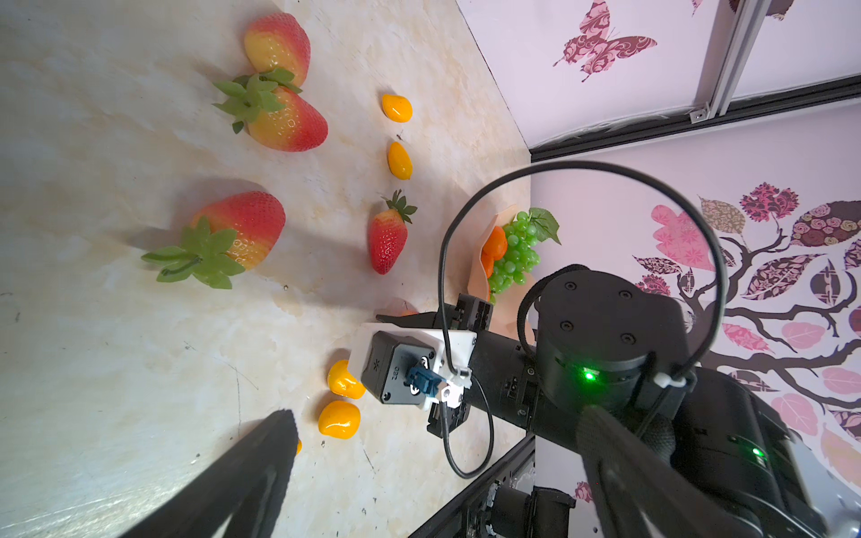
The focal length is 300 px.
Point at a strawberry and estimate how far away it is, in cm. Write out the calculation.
Pixel: (387, 232)
Endpoints: (372, 265), (405, 199)
Span in the image = √((405 - 372)² + (265 - 199)²) = 74 px
Real span ≈ 6.9 cm
Distance from the camera = focal length · real span / span in the image = 300 · 6.9 / 74 = 28.0 cm
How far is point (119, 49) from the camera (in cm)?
15.0
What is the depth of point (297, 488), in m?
0.222
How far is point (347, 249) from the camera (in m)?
0.272
